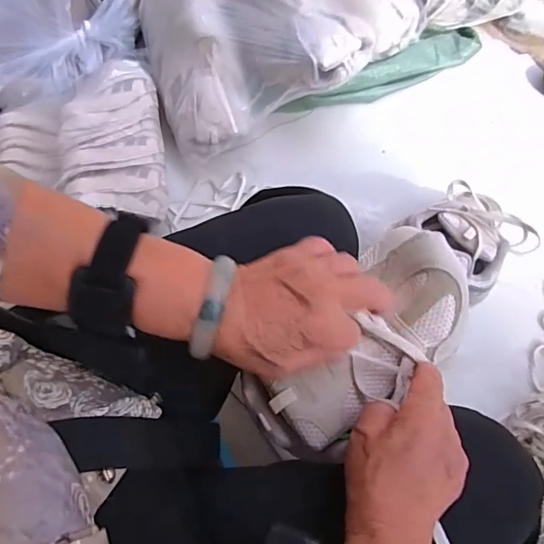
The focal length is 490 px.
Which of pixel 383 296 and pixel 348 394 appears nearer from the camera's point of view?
pixel 383 296

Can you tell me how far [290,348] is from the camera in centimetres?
30.3

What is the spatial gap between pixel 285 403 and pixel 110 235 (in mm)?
182

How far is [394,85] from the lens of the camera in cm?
94.2

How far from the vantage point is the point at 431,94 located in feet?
3.11

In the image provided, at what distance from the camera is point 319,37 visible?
2.567ft

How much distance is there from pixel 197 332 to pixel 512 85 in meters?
0.92

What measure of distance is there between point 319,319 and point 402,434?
0.09 meters

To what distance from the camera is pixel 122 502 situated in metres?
0.27

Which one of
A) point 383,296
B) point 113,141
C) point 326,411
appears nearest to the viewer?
point 383,296

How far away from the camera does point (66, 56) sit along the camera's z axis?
2.729 ft

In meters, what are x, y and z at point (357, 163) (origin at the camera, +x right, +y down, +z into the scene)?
(0.152, -0.196, 0.904)

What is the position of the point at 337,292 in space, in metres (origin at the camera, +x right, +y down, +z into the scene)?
(0.040, 0.013, 0.310)

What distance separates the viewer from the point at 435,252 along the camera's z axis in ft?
1.25

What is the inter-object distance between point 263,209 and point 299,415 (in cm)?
18.6

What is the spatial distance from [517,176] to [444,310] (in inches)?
25.54

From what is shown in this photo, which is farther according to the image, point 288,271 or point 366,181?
point 366,181

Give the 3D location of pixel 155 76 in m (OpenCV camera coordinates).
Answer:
(-0.211, -0.350, 0.878)

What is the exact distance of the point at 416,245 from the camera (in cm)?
39.0

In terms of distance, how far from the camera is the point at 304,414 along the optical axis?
0.37 m

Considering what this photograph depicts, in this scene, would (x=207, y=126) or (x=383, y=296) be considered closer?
(x=383, y=296)

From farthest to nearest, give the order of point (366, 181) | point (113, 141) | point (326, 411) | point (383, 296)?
point (366, 181) > point (113, 141) > point (326, 411) > point (383, 296)

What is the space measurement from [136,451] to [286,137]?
74.9 cm
